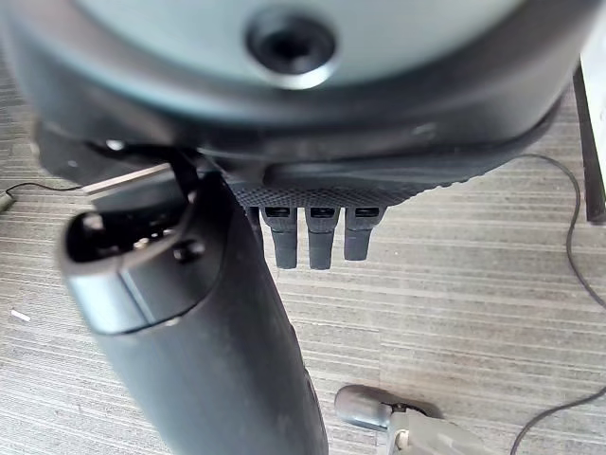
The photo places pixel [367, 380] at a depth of 0.58 metres.
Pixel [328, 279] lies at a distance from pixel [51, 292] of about 0.81 metres.
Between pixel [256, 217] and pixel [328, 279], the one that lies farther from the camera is pixel [328, 279].
